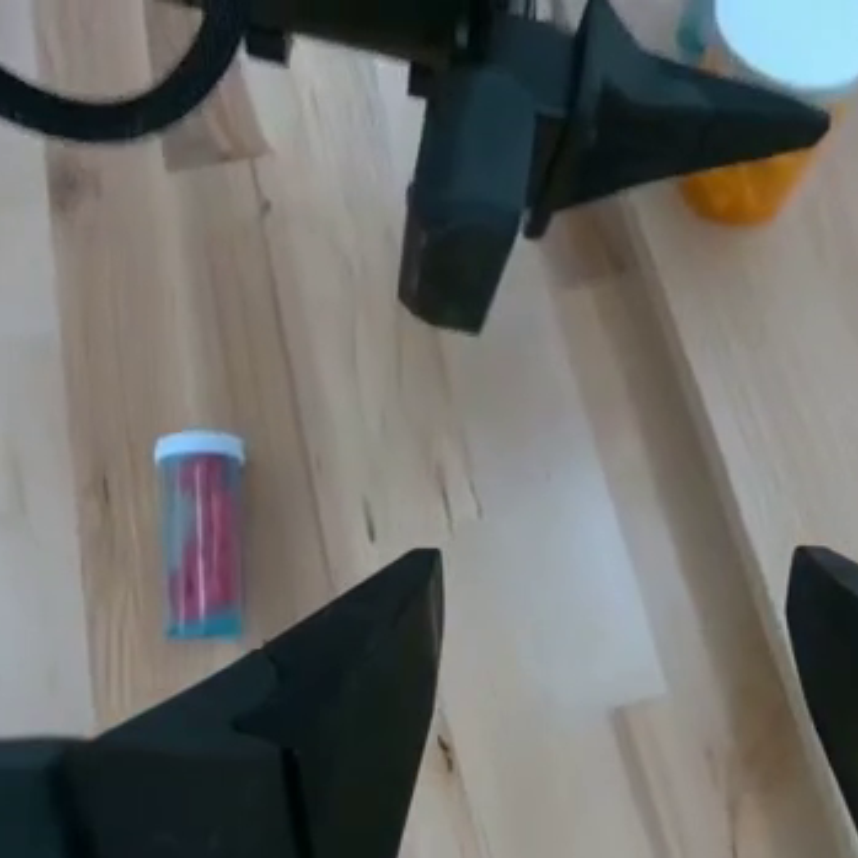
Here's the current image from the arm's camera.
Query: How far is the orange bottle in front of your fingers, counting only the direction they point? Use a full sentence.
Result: Measured along the approach axis, the fingertips are short of the orange bottle by 127 mm.
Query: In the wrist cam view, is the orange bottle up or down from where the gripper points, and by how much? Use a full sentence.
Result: In the wrist view, the vertical jog that puts the tool tip in line with the orange bottle is 80 mm up.
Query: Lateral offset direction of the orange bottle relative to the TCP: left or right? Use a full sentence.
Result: For alignment with the orange bottle, the direction of travel is right.
